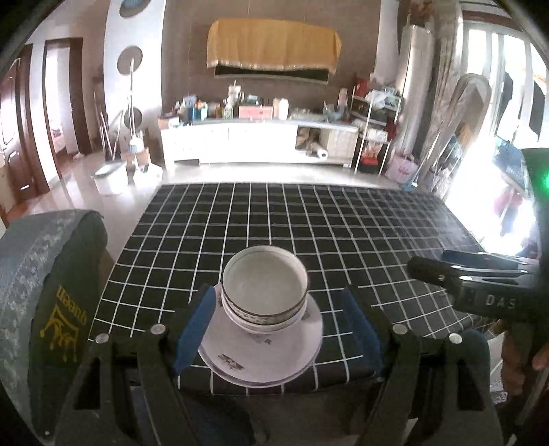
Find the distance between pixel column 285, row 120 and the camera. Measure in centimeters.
Somewhere near 155.6 cm.
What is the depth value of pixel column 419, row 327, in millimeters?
Around 311 mm.
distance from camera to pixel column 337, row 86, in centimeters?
Looks like 167.1 cm.
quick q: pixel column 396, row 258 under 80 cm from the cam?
yes
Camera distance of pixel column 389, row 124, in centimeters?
The depth is 158.1 cm.
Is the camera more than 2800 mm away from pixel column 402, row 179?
no
